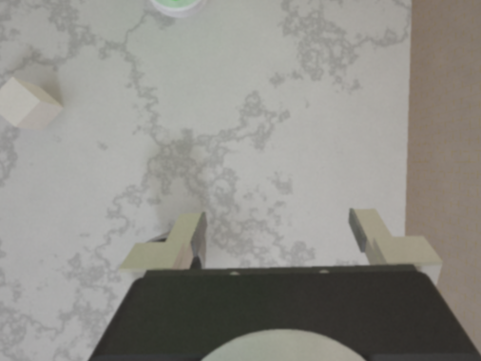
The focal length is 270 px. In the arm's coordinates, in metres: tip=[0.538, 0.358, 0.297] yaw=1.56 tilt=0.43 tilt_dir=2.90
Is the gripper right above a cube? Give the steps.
Cube: at (25, 104)
Going straight down, the gripper lands at: (258, 181)
Gap right in the picture ≈ -0.288 m
Gap up in the picture ≈ 0.109 m
Picture right, in the arm's axes = (cos(yaw), sin(yaw)) = (cos(1.56), sin(1.56)) = (0.011, 1.000)
Picture up, in the arm's axes = (-sin(yaw), cos(yaw)) = (-1.000, 0.011)
Move = gap right * picture right + gap up * picture up = -0.288 * (0.011, 1.000) + 0.109 * (-1.000, 0.011) = (-0.112, -0.287) m
Target = tip + move = (0.538, 0.358) + (-0.112, -0.287) = (0.426, 0.071) m
Length of the move = sqrt((-0.112)^2 + (-0.287)^2) = 0.308 m
Lined up (within 0.02 m)? 0.308 >= 0.02, so no
